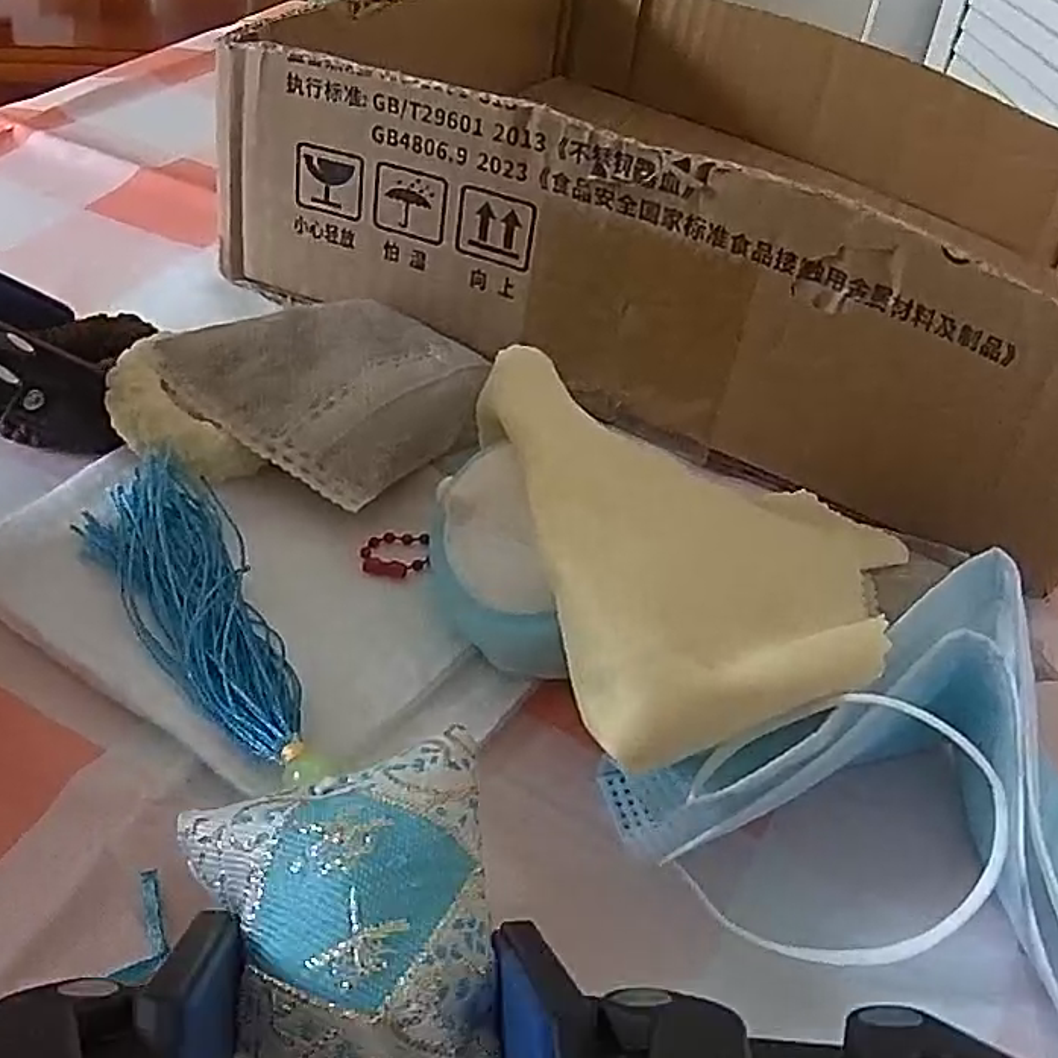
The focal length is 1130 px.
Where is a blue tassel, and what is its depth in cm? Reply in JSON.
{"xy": [204, 592], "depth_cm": 21.7}
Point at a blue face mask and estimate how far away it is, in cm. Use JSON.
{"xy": [1016, 797], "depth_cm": 16.3}
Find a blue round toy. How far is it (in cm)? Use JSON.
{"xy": [484, 592], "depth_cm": 19.9}
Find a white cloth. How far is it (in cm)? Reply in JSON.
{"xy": [378, 630], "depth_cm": 22.3}
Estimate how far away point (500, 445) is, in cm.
20.6
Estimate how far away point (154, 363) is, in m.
0.250
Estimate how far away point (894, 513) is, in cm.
25.7
